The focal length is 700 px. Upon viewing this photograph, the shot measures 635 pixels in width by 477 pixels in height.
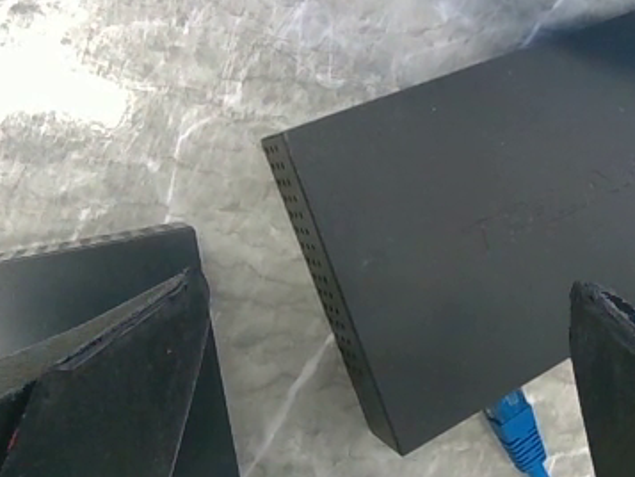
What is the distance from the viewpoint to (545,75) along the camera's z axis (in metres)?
0.210

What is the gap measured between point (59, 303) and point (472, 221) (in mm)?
112

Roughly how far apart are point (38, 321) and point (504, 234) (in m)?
0.128

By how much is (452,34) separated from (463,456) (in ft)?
0.471

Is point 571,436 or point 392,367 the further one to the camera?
point 571,436

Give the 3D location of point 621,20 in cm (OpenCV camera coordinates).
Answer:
(10.1, -7.3, 21.9)

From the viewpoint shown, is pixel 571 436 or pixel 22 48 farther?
pixel 571 436

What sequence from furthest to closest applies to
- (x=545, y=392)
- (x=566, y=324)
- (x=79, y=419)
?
(x=545, y=392) → (x=566, y=324) → (x=79, y=419)

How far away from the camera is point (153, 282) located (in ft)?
0.584

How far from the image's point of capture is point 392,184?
196 millimetres

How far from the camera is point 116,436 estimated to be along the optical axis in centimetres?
11.1

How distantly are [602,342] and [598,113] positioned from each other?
122mm

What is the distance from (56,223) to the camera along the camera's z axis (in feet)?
0.638

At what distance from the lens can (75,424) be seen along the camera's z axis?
99 mm

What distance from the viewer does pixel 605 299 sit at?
123mm

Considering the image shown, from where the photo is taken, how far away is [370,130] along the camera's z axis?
0.633 ft

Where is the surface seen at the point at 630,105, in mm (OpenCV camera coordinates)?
(105, -45, 221)

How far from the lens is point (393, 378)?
7.85 inches

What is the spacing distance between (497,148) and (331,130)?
0.053 meters

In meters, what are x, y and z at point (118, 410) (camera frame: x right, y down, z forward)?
(-0.030, 0.026, 0.112)

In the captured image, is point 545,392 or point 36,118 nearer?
point 36,118

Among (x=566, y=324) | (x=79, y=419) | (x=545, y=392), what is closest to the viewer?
(x=79, y=419)

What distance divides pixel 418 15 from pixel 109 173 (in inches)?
4.24
